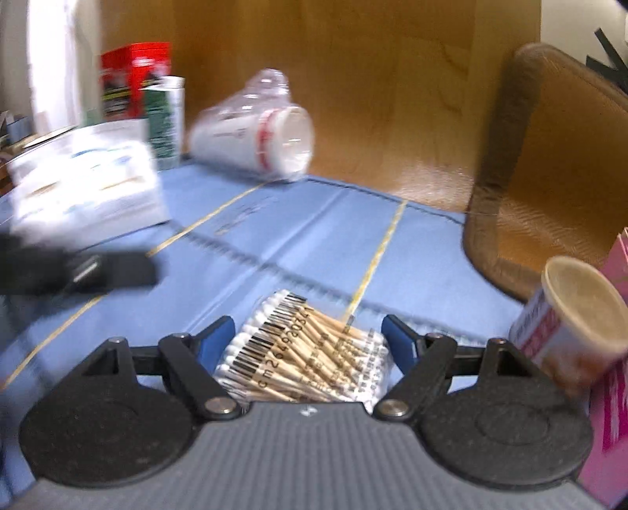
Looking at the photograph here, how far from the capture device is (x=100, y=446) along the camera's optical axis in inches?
1.41

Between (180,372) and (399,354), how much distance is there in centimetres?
8.0

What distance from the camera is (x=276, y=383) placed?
9.9 centimetres

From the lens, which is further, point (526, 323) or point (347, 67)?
point (347, 67)

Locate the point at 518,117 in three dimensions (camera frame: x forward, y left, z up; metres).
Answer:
(0.243, -0.241, 0.154)

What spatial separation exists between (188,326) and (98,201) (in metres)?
0.143

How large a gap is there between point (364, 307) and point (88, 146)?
0.890 feet

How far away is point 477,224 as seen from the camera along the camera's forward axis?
0.891 ft

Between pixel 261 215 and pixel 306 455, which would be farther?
pixel 261 215

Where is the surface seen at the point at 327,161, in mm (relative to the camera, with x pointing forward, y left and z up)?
(365, -27, 118)

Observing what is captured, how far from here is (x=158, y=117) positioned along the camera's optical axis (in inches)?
12.65

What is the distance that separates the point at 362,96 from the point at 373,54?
6.0cm

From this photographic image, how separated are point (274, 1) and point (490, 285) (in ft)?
1.382

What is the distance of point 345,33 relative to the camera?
0.288m

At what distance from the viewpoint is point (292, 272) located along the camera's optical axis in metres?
0.203

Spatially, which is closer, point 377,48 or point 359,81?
point 377,48

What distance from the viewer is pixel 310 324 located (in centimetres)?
12.1

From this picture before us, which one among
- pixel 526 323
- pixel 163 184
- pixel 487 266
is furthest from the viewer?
pixel 163 184

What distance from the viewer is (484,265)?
0.218 metres

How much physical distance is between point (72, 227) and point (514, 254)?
1.315 ft

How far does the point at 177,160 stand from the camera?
365 millimetres

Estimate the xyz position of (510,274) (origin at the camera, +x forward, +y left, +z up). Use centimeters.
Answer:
(20.4, -17.3, -1.8)

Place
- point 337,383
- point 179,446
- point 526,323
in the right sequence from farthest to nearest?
point 526,323 > point 337,383 > point 179,446
